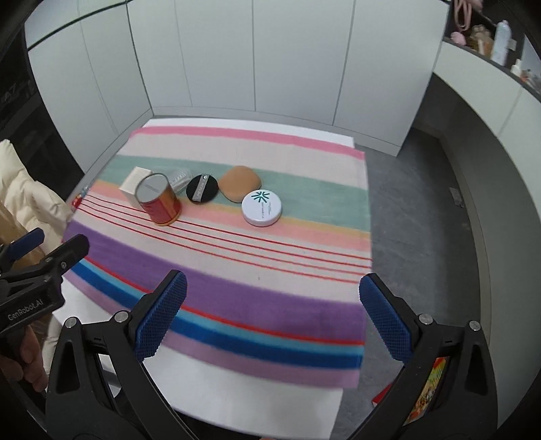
which farther the tan sponge at (239, 183) vs the red tin can at (159, 200): The tan sponge.
the cream carton at (134, 184) depth (from camera): 11 inches.
camera-to-black round puff at (202, 189) distance: 12 inches.
the white round compact at (261, 207) depth: 11 inches.
viewer distance to the striped cloth at (237, 271): 10 inches.
farther from camera (the point at (306, 37) vs the point at (345, 263)): The point at (306, 37).
which farther the point at (316, 85) vs the point at (214, 150): The point at (316, 85).
